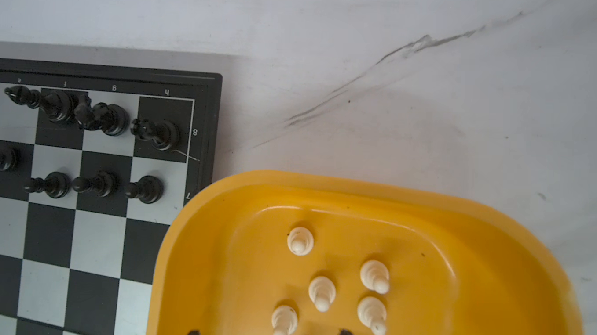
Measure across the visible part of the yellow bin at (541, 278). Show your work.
Real size ≈ 16.2 cm
Opposite edges: (149, 314), (578, 314)
Apparent size = 578 - 149 = 429 px
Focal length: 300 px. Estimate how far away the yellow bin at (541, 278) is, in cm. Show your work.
Depth = focal length * real size / apparent size = 300 * 16.2 / 429 = 11.3 cm
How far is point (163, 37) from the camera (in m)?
0.201
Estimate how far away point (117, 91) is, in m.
0.184
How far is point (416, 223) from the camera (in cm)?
16.4
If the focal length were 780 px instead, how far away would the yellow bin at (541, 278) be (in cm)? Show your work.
Depth = focal length * real size / apparent size = 780 * 16.2 / 429 = 29.5 cm
